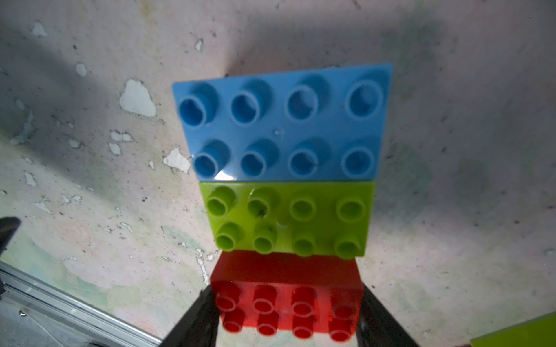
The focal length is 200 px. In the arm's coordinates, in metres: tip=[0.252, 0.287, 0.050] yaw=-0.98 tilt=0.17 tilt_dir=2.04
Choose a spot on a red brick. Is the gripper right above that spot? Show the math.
Red brick: at (287, 303)
Going straight down, the gripper lands at: (282, 290)
Offset right in the picture ~ 0.004 m
Offset up in the picture ~ 0.007 m, ignoring height (the point only appears below the landing spot because of the viewpoint)
Picture right, in the arm's axes = (cos(yaw), sin(yaw)) = (cos(-0.98), sin(-0.98)) = (0.557, -0.830)
Picture up, in the arm's axes = (-sin(yaw), cos(yaw)) = (0.830, 0.557)
Move = offset right * picture right + offset up * picture up = 0.004 * (0.557, -0.830) + 0.007 * (0.830, 0.557) = (0.008, 0.001) m
Goal = tip + move = (0.252, 0.287) + (0.008, 0.001) = (0.260, 0.288) m
Length of the move = sqrt(0.008**2 + 0.001**2) = 0.008 m
Lined up (within 0.02 m)? 0.008 < 0.02, so yes
